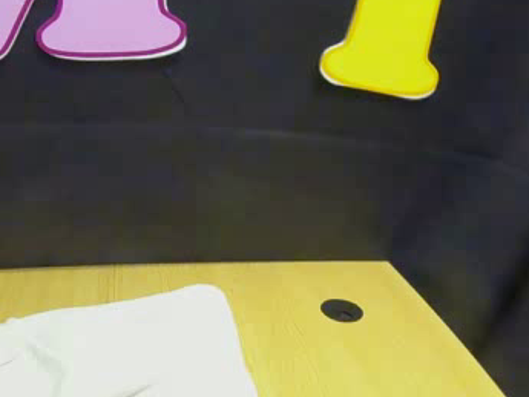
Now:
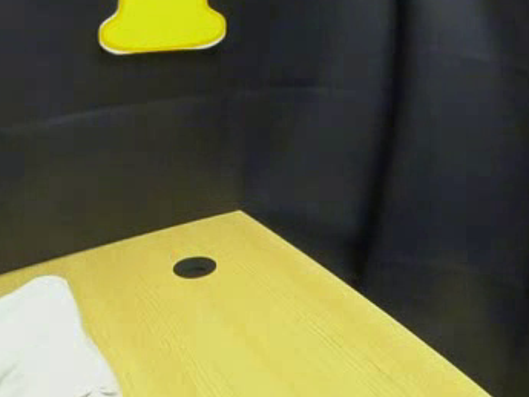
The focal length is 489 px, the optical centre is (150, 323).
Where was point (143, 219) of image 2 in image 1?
[299, 249]
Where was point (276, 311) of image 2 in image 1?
[417, 376]
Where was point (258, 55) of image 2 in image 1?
[453, 117]
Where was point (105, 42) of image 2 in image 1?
[324, 68]
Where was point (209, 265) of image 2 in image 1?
[355, 313]
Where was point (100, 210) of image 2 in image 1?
[267, 230]
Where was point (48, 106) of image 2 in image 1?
[254, 116]
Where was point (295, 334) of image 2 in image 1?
out of view
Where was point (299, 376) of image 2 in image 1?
out of view
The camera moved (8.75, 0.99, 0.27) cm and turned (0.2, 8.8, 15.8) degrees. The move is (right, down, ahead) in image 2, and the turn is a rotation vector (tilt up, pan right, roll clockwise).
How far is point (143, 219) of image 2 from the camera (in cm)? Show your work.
Match in image 1: (299, 249)
Lens distortion: too large to triangulate
Depth ≈ 71.7 cm
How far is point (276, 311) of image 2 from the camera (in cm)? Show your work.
Match in image 1: (417, 376)
Lens distortion: too large to triangulate
Depth ≈ 52.0 cm
